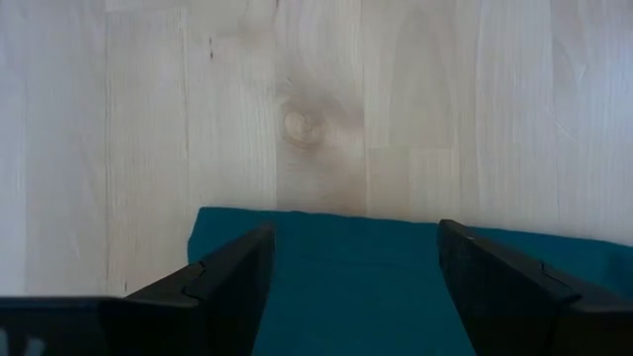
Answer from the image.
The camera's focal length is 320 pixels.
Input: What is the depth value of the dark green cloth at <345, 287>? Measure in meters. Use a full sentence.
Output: The z-distance from the camera to the dark green cloth at <345, 287> is 0.149 meters.
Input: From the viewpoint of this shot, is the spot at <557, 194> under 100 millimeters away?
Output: Nope.
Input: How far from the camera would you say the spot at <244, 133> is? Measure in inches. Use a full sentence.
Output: From where the picture was taken, the spot at <244, 133> is about 6.5 inches away.
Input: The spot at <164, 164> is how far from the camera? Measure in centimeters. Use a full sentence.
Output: The spot at <164, 164> sits 16.7 centimeters from the camera.
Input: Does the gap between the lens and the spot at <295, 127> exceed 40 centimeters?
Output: Nope.
